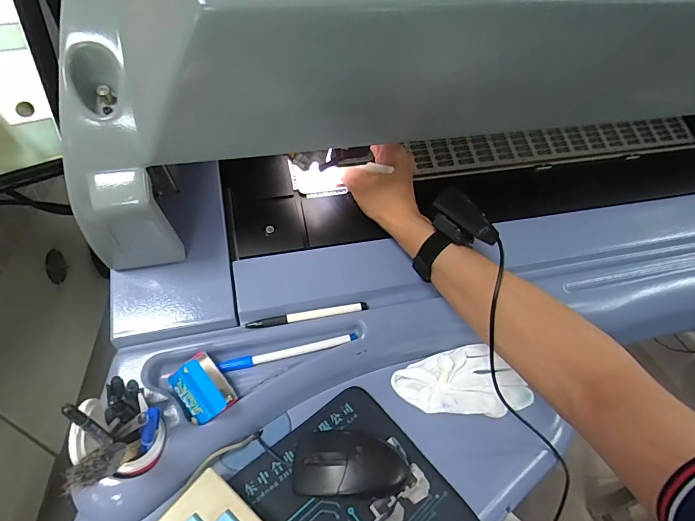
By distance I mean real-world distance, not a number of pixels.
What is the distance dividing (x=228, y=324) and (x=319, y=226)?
0.15 meters

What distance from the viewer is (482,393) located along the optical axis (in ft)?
1.44

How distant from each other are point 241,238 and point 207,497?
0.848 ft

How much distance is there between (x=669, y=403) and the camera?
0.27m

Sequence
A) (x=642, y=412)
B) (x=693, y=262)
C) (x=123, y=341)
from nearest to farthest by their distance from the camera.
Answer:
(x=642, y=412), (x=123, y=341), (x=693, y=262)

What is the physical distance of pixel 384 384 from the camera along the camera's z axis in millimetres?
449

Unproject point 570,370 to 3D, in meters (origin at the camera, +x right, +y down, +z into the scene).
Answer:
(0.173, 0.085, 0.307)

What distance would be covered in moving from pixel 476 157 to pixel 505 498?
1.322 feet

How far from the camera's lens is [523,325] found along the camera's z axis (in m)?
0.33

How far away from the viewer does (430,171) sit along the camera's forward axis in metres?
0.52

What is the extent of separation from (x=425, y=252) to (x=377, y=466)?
21.2 centimetres

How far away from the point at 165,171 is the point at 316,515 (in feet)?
1.20

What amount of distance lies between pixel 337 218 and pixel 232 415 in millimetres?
244

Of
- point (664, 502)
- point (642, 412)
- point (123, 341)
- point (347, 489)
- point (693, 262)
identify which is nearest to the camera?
point (664, 502)

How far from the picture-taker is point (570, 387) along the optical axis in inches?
12.04

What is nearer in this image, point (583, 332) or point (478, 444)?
point (583, 332)

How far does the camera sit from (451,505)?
1.229ft

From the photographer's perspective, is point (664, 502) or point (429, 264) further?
point (429, 264)

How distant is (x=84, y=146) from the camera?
314 millimetres

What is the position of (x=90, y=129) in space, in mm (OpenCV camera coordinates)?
(-201, -102, 310)

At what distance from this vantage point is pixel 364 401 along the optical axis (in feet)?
1.45

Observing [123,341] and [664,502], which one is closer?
[664,502]

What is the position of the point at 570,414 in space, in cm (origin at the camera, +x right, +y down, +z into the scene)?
(17.1, 11.8, 30.5)
